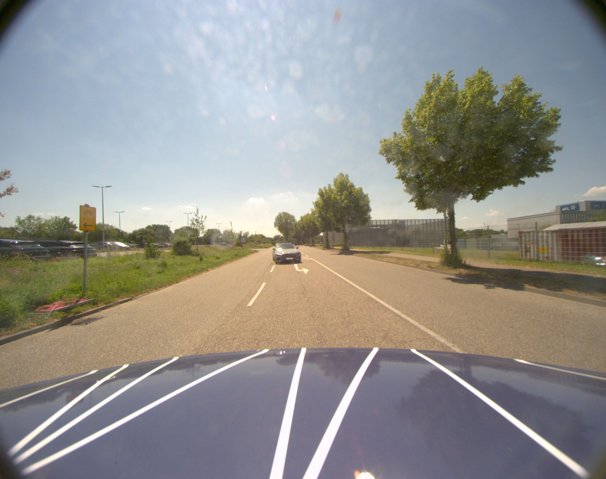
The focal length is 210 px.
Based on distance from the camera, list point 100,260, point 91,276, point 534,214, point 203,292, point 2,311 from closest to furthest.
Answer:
point 2,311
point 203,292
point 91,276
point 100,260
point 534,214

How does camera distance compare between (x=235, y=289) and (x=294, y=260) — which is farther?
(x=294, y=260)

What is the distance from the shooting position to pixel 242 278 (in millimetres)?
10167

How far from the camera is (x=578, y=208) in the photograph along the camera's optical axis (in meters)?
69.5

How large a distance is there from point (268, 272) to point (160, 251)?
848 cm

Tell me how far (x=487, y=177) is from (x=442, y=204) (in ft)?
8.60

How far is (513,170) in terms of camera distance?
705 centimetres

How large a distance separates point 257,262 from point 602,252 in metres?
21.0

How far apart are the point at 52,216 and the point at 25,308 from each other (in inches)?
3189

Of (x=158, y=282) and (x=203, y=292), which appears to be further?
(x=158, y=282)

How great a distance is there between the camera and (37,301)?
491cm

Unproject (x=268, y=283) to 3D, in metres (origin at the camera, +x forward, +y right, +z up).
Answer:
(8.74, -1.48, -1.72)

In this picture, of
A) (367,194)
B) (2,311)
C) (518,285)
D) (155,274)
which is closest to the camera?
(2,311)

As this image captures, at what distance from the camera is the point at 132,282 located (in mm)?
8255

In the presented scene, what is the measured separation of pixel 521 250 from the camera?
1534cm

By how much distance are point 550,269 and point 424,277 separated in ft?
18.8

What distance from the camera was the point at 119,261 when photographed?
12.7 meters

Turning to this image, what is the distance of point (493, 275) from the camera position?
771 centimetres

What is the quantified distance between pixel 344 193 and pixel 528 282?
55.0 ft

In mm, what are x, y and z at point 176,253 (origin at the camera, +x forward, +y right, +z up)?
(18526, -11127, -1027)

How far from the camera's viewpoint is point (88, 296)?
579 cm

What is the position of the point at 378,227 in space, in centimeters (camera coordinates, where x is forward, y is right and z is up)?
(6373, 2213, 440)

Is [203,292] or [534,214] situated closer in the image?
[203,292]
